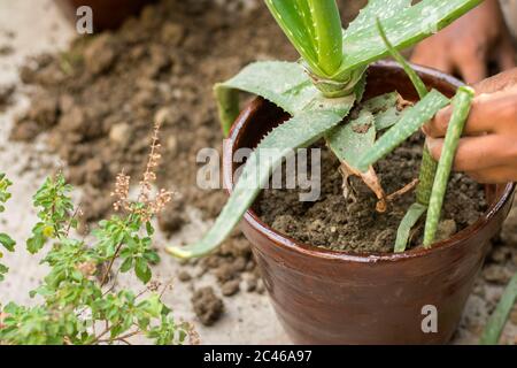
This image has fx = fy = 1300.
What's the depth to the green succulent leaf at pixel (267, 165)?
47.5 inches
